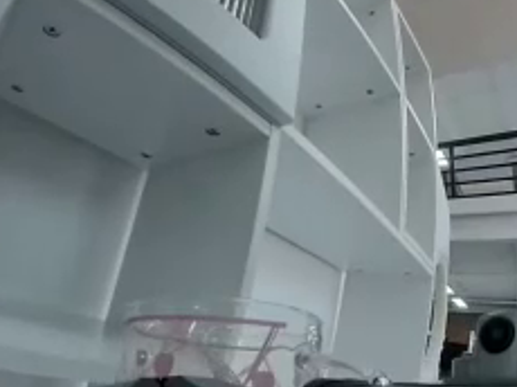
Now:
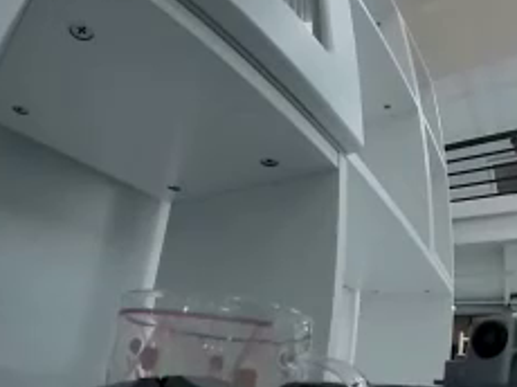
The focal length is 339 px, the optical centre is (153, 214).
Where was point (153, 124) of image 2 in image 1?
[119, 103]
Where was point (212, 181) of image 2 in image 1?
[176, 151]
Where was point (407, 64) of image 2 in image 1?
[395, 53]
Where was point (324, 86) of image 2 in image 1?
[254, 72]
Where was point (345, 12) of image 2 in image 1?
[295, 5]
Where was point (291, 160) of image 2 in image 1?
[229, 130]
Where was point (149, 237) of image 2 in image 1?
[128, 199]
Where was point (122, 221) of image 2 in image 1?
[105, 185]
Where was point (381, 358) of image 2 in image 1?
[360, 336]
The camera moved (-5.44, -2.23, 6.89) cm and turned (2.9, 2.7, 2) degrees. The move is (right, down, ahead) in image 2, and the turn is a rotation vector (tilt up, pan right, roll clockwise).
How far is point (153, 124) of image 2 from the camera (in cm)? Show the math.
Match in image 1: (119, 103)
Lens distortion: small
With the camera's turn undone = (119, 103) rotated by (-2.9, -2.7, -2) degrees = (100, 123)
Disparity in x = 100 − 153 = -53 px
Pixels from centre = 100 − 153 = -53 px
Depth = (focal length × move right − pixels from centre × move ahead) ÷ disparity = (339 × (-5.44) − (-53) × 6.89) ÷ (-53) = (-1844.16 − (-365.17)) ÷ (-53) = -1478.99 ÷ (-53) = 27.9 cm
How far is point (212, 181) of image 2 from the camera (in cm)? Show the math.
Match in image 1: (176, 151)
Lens distortion: small
With the camera's turn undone = (176, 151) rotated by (-2.9, -2.7, -2) degrees = (158, 168)
Disparity in x = 158 − 212 = -54 px
Pixels from centre = 158 − 153 = 5 px
Depth = (focal length × move right − pixels from centre × move ahead) ÷ disparity = (339 × (-5.44) − 5 × 6.89) ÷ (-54) = (-1844.16 − 34.45) ÷ (-54) = -1878.61 ÷ (-54) = 34.8 cm
